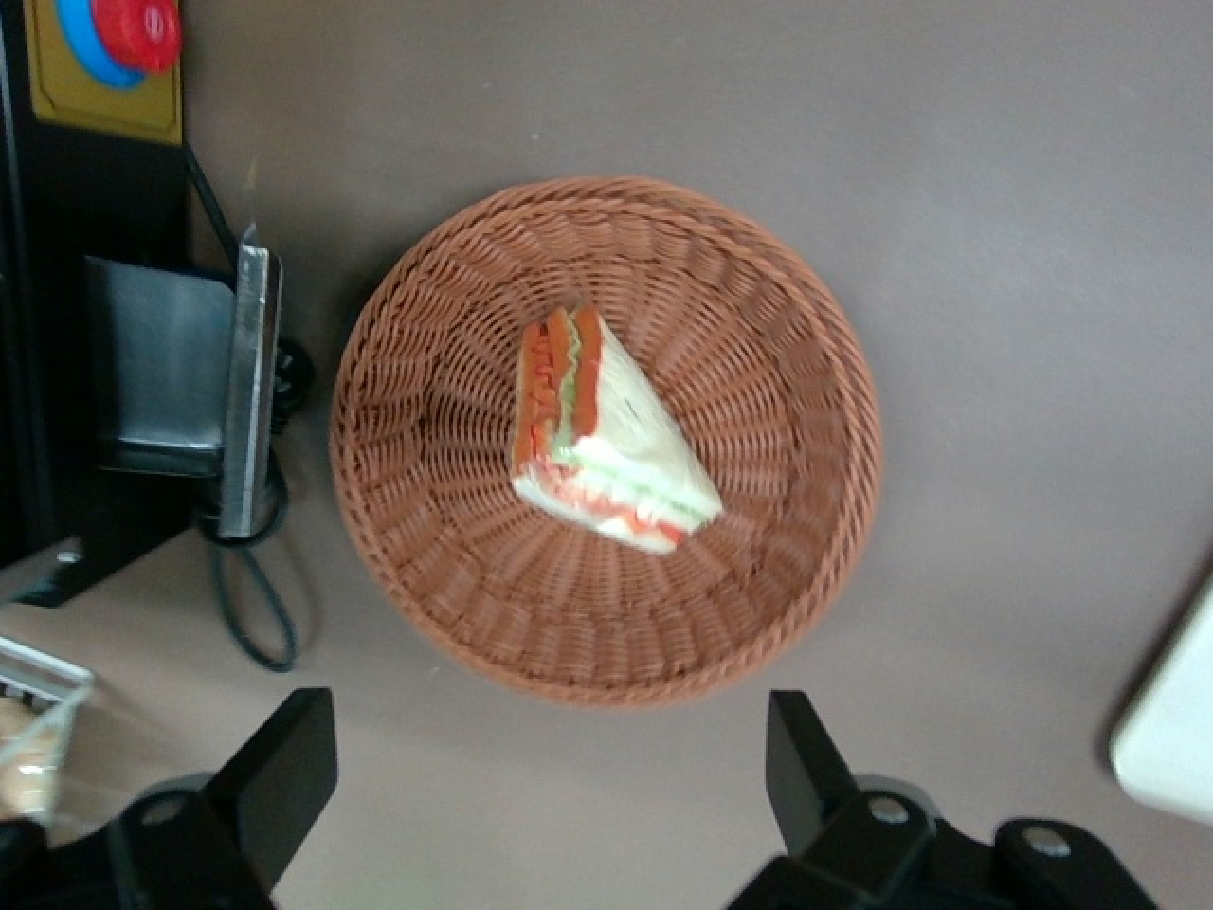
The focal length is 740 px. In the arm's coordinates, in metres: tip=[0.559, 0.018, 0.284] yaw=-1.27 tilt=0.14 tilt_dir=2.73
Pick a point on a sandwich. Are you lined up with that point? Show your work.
Sandwich: pixel (605, 438)
Going straight down, the gripper lands at: (616, 481)
Gap right in the image ≈ -0.004 m
Gap up in the image ≈ 0.021 m
Image right, in the arm's axes = (cos(yaw), sin(yaw)) = (cos(-1.27), sin(-1.27)) = (0.296, -0.955)
Image up, in the arm's axes = (-sin(yaw), cos(yaw)) = (0.955, 0.296)
Move = gap right × image right + gap up × image up = -0.004 × (0.296, -0.955) + 0.021 × (0.955, 0.296) = (0.019, 0.010) m
Goal = tip + move = (0.559, 0.018) + (0.019, 0.010) = (0.578, 0.028) m
Distance to move = √(0.019² + 0.010²) = 0.021 m
Lined up (within 0.02 m)? 0.021 ≥ 0.02, so no
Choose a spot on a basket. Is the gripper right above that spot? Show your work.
Basket: pixel (796, 380)
Going straight down, the gripper lands at: (616, 481)
Gap right in the image ≈ 0.091 m
Gap up in the image ≈ 0.030 m
Image right, in the arm's axes = (cos(yaw), sin(yaw)) = (cos(-1.27), sin(-1.27)) = (0.296, -0.955)
Image up, in the arm's axes = (-sin(yaw), cos(yaw)) = (0.955, 0.296)
Move = gap right × image right + gap up × image up = 0.091 × (0.296, -0.955) + 0.030 × (0.955, 0.296) = (0.056, -0.078) m
Goal = tip + move = (0.559, 0.018) + (0.056, -0.078) = (0.615, -0.060) m
Distance to move = √(0.056² + (-0.078)²) = 0.096 m
Lined up (within 0.02 m)? 0.096 ≥ 0.02, so no
